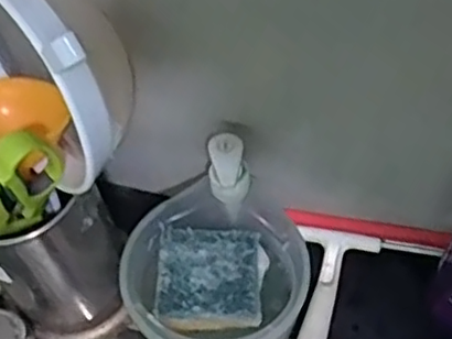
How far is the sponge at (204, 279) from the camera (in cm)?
53.6
